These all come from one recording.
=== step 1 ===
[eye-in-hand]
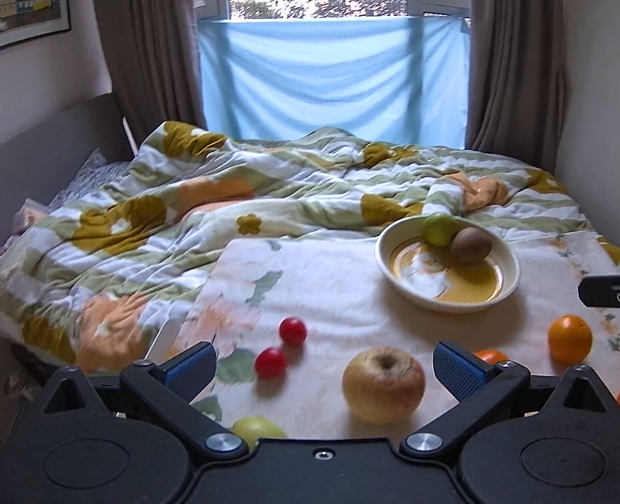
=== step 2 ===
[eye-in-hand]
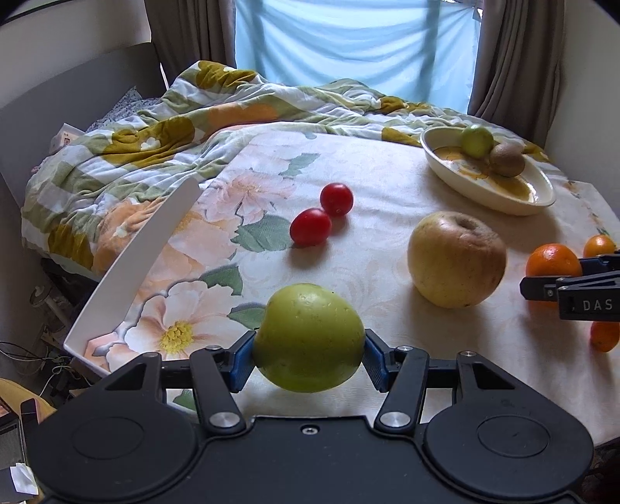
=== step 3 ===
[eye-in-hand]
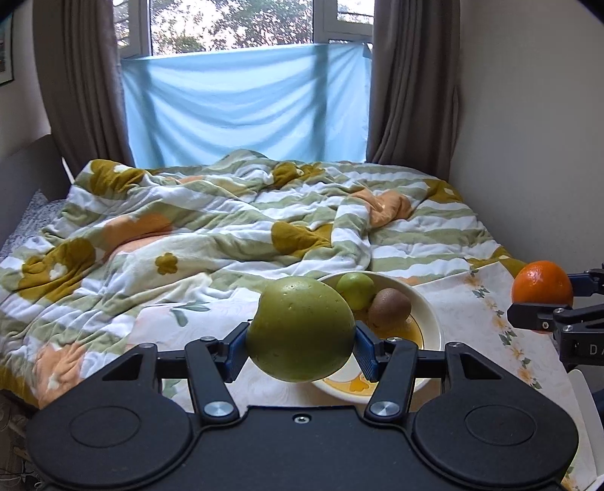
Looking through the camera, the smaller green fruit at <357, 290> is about 13.7 inches away.
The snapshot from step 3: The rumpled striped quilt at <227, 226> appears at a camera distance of 31.1 inches.
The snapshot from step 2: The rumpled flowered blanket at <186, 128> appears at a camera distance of 30.6 inches.
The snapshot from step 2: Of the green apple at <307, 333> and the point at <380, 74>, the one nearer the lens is the green apple at <307, 333>.
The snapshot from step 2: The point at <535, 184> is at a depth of 11.5 inches.
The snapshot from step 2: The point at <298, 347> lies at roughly 4.5 inches from the camera.
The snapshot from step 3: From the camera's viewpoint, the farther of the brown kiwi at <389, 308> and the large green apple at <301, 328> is the brown kiwi.
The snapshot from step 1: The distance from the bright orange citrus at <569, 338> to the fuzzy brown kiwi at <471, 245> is 7.1 inches.
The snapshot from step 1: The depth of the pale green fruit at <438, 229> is 17.3 inches.
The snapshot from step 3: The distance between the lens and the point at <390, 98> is 44.2 inches.
